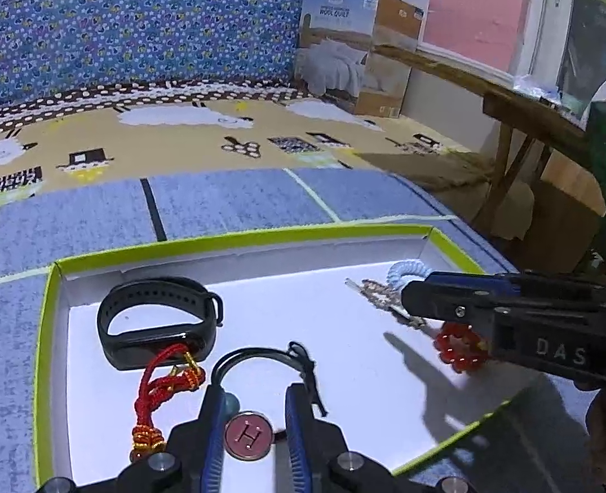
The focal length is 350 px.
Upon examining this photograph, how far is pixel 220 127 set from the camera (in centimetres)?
77.9

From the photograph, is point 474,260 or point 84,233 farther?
point 474,260

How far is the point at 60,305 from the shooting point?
0.148 meters

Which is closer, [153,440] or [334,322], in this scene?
[153,440]

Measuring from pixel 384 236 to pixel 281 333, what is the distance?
0.120m

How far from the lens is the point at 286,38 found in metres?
1.325

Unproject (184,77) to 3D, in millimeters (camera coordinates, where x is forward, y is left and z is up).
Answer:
(1191, 429, 680)

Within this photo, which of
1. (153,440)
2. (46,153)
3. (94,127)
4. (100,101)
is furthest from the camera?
(100,101)

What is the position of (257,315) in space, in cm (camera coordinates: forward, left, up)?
(19.6, 2.6, -4.0)

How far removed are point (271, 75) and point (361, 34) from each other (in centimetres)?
47.2

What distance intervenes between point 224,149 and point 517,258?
3.579ft

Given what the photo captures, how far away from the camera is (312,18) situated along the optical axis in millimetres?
1221

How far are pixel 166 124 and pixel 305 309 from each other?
72.0 cm

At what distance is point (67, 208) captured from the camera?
0.833ft

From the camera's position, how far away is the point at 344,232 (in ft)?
0.804

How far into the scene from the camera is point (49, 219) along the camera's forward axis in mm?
237

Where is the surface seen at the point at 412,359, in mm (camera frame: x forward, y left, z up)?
(194, -68, -65)

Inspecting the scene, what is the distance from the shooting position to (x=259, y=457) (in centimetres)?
12.3

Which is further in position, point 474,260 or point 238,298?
point 474,260

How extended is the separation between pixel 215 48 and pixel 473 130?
40.83 inches

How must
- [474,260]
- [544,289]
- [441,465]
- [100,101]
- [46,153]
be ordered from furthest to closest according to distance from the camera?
[100,101] → [46,153] → [474,260] → [544,289] → [441,465]

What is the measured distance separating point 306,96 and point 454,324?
1.300 m

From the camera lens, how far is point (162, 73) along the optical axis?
1.131 m
